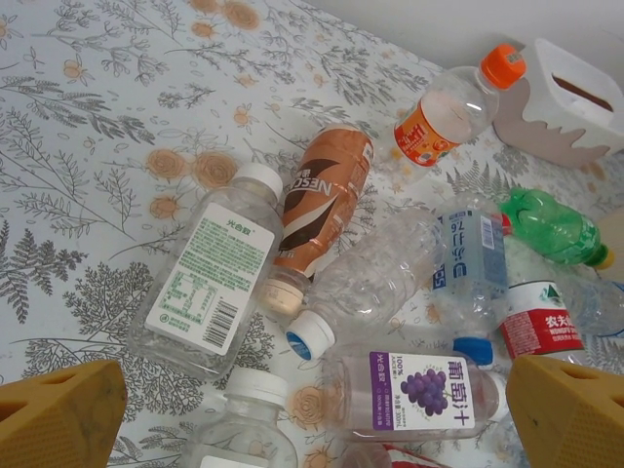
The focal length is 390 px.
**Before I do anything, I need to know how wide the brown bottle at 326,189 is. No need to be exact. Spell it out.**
five centimetres

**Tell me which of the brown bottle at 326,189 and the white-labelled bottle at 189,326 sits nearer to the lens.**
the white-labelled bottle

